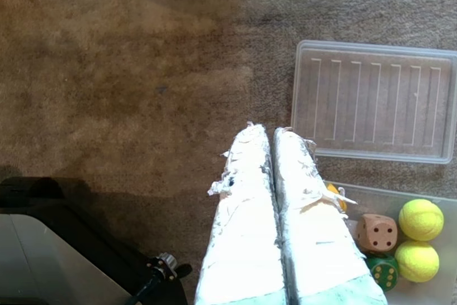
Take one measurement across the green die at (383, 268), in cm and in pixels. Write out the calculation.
Physical size ≈ 5.6 cm
Edges: (377, 255), (393, 287)
Size in pixels = sqrt((393 - 377)^2 + (287 - 255)^2) = 36 px
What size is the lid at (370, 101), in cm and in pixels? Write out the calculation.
Physical size ≈ 27.6 cm
Edges: (293, 96), (456, 108)
Size in pixels = sqrt((456 - 293)^2 + (108 - 96)^2) = 163 px
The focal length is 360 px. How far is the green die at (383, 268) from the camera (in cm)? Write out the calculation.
Depth = focal length * physical size / size in pixels = 360 * 5.6 / 36 = 56.0 cm
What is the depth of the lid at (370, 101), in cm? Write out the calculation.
Depth = focal length * physical size / size in pixels = 360 * 27.6 / 163 = 61.0 cm
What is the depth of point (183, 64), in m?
0.60
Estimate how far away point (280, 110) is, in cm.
60.2
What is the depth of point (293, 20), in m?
0.59
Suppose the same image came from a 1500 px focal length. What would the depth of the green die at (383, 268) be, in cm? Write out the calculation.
Depth = focal length * physical size / size in pixels = 1500 * 5.6 / 36 = 233.3 cm
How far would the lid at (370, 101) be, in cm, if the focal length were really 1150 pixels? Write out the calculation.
Depth = focal length * physical size / size in pixels = 1150 * 27.6 / 163 = 194.7 cm
